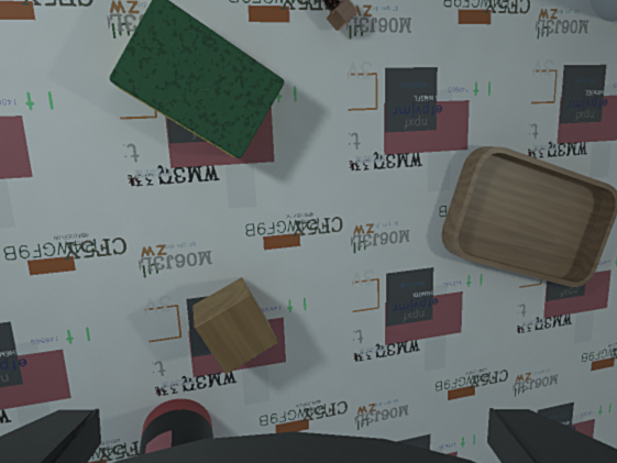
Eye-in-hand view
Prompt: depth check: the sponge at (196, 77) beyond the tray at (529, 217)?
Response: No.

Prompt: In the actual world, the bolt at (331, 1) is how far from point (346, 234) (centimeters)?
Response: Roughly 16.7 cm.

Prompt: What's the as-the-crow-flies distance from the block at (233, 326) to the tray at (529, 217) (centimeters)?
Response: Roughly 27.2 cm.

